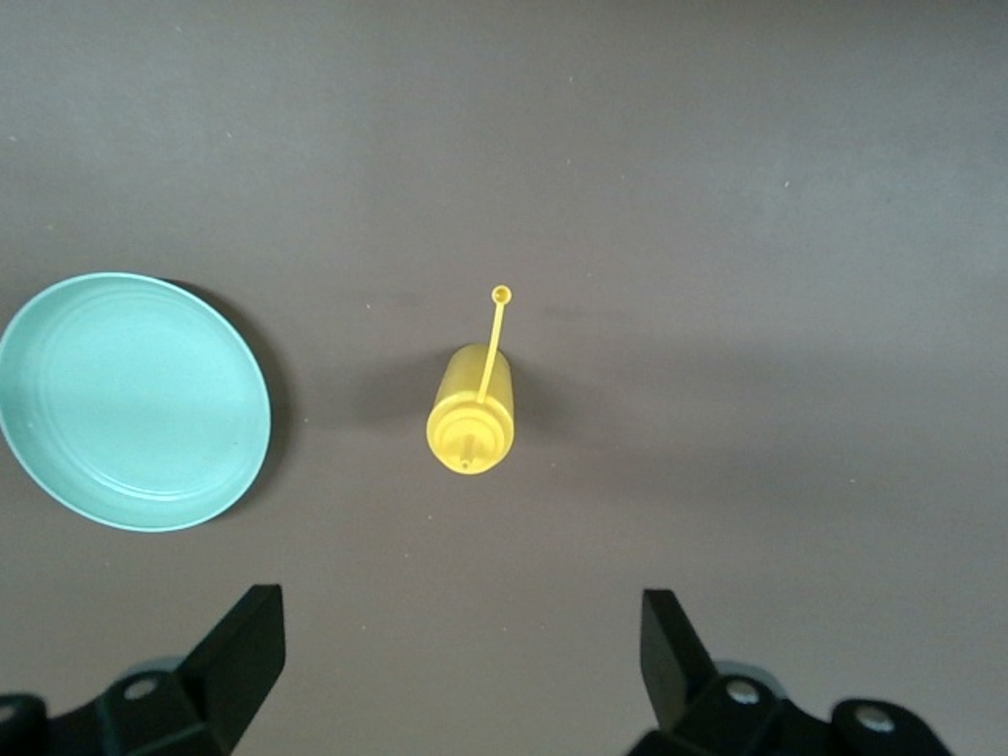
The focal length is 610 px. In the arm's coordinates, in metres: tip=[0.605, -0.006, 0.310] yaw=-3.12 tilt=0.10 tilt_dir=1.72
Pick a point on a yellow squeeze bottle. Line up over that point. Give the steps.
Yellow squeeze bottle: pixel (470, 424)
Going straight down, the gripper lands at: (480, 428)
Offset right in the image ≈ -0.005 m
Offset up in the image ≈ 0.002 m
Image right, in the arm's axes = (cos(yaw), sin(yaw)) = (cos(-3.12), sin(-3.12)) = (-1.000, -0.022)
Image up, in the arm's axes = (-sin(yaw), cos(yaw)) = (0.022, -1.000)
Move = offset right × image right + offset up × image up = -0.005 × (-1.000, -0.022) + 0.002 × (0.022, -1.000) = (0.005, -0.002) m
Goal = tip + move = (0.605, -0.006) + (0.005, -0.002) = (0.610, -0.008) m
Length of the move = √(0.005² + (-0.002)²) = 0.005 m
Lined up before moving (within 0.02 m)? 0.005 < 0.02, so yes
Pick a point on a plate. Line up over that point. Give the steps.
Plate: pixel (134, 400)
Going straight down, the gripper lands at: (480, 428)
Offset right in the image ≈ -0.268 m
Offset up in the image ≈ -0.017 m (measured parallel to the ground, though from here the point appears above the landing spot)
Image right, in the arm's axes = (cos(yaw), sin(yaw)) = (cos(-3.12), sin(-3.12)) = (-1.000, -0.022)
Image up, in the arm's axes = (-sin(yaw), cos(yaw)) = (0.022, -1.000)
Move = offset right × image right + offset up × image up = -0.268 × (-1.000, -0.022) + (-0.017) × (0.022, -1.000) = (0.268, 0.023) m
Goal = tip + move = (0.605, -0.006) + (0.268, 0.023) = (0.873, 0.017) m
Length of the move = √(0.268² + 0.023²) = 0.269 m
Lined up before moving (within 0.02 m)? 0.269 ≥ 0.02, so no
